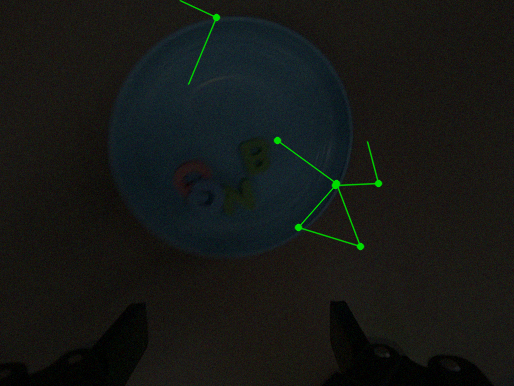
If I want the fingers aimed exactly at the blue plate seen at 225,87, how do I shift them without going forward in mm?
15 mm left, 134 mm up
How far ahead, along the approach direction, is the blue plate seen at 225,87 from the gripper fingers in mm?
102 mm
